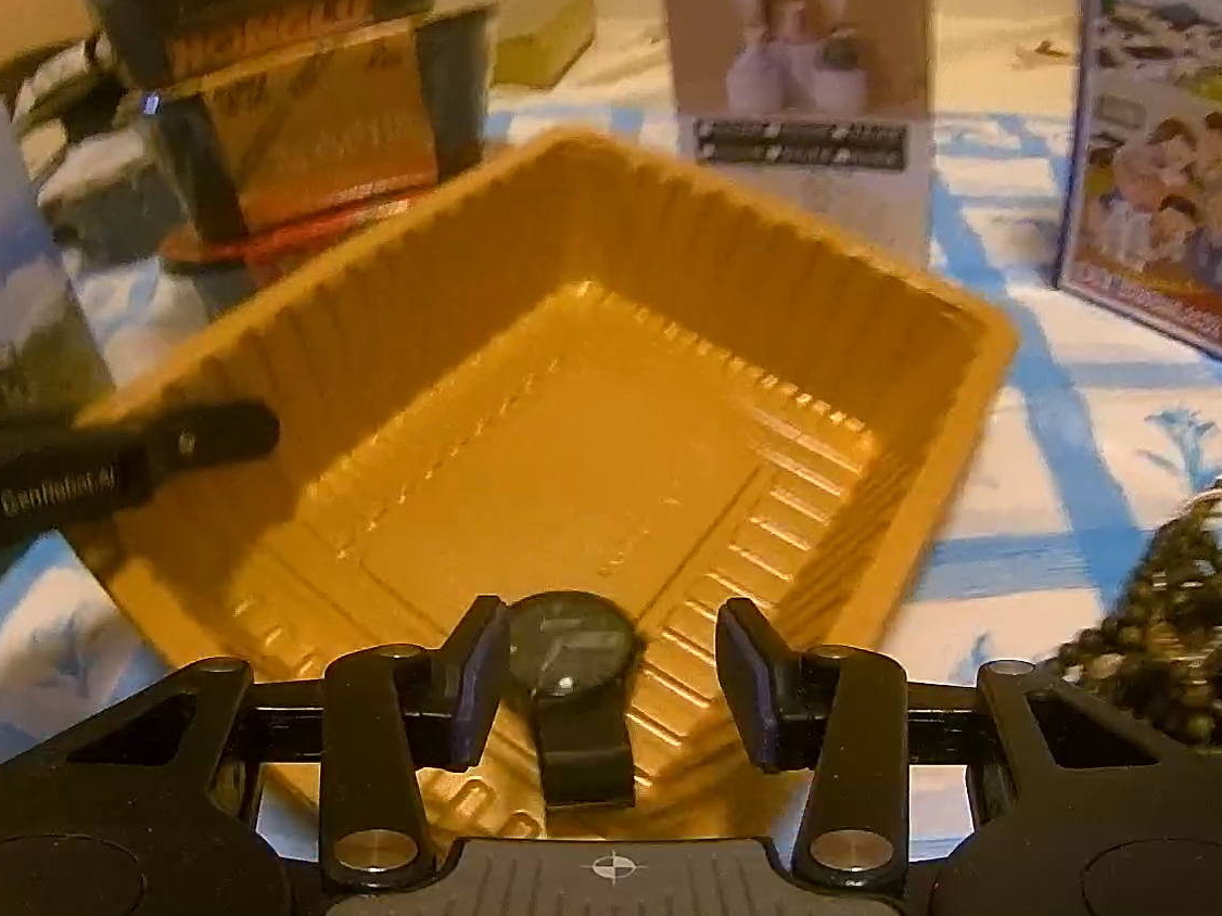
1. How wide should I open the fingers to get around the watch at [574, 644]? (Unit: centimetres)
2.9 cm
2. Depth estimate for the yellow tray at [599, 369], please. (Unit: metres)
0.336 m
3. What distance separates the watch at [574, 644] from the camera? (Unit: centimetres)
22.1 cm
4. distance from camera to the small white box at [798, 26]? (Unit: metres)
0.352 m
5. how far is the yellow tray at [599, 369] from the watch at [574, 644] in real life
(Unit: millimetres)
142 mm
